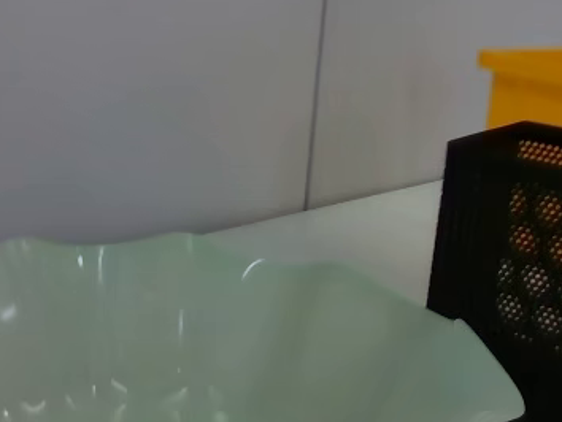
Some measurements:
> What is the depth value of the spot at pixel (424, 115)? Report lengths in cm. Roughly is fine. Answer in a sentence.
From the lens, the spot at pixel (424, 115) is about 74 centimeters away.
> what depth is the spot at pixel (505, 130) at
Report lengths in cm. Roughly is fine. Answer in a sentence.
Along the camera's viewing axis, the spot at pixel (505, 130) is 43 centimeters out.
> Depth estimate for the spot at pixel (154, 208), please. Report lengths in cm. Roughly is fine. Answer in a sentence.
The camera sees the spot at pixel (154, 208) at a depth of 56 centimeters.
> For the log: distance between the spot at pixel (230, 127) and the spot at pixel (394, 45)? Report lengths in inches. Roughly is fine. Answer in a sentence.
As the crow flies, the spot at pixel (230, 127) to the spot at pixel (394, 45) is 6 inches.
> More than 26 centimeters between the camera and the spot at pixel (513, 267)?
yes
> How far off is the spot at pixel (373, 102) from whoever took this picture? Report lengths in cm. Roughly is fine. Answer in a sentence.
The spot at pixel (373, 102) has a depth from the camera of 69 centimeters.
